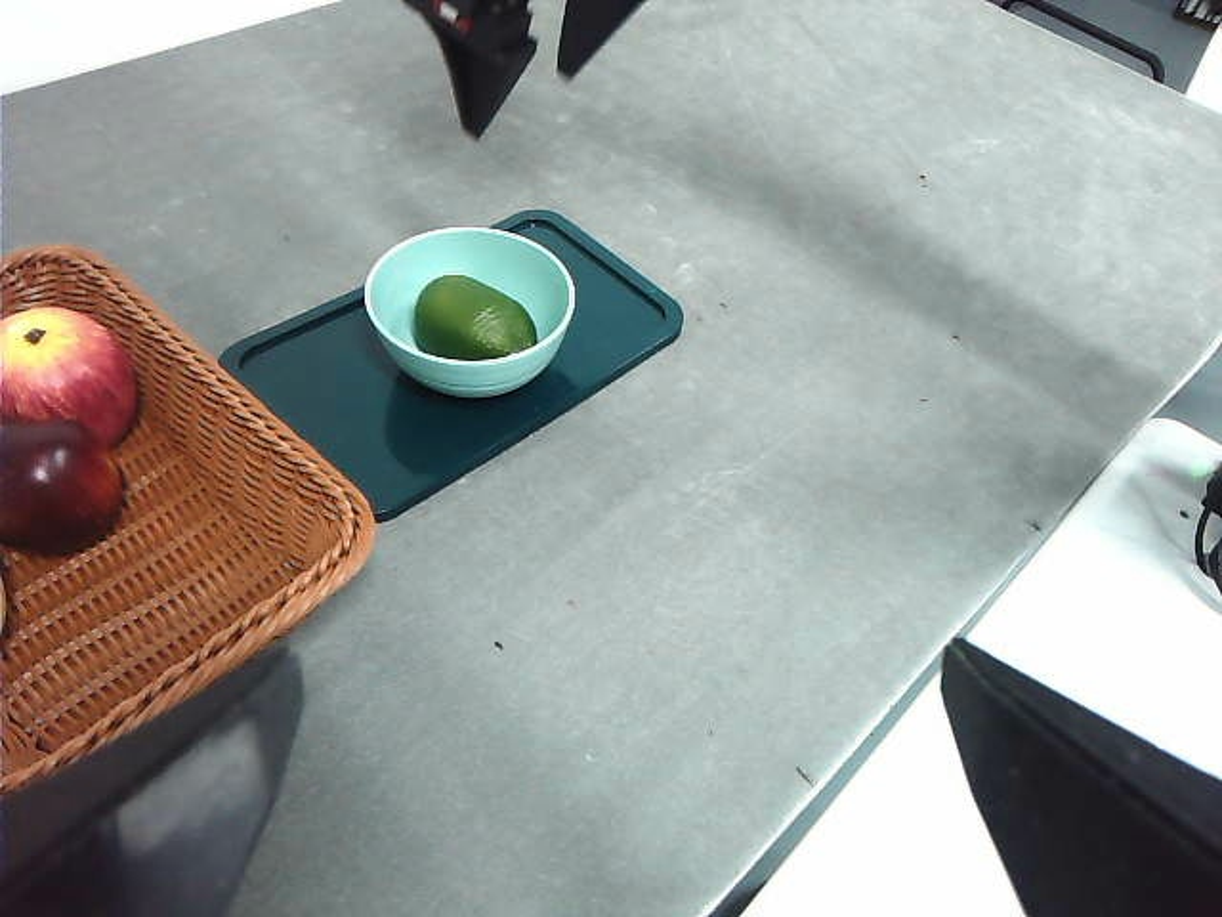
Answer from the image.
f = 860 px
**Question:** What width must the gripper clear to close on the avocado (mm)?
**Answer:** ~69 mm

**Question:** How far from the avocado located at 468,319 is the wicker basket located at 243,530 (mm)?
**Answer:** ~169 mm

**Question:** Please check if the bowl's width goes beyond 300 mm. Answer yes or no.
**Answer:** No

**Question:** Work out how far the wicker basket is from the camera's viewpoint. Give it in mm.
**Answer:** ~452 mm

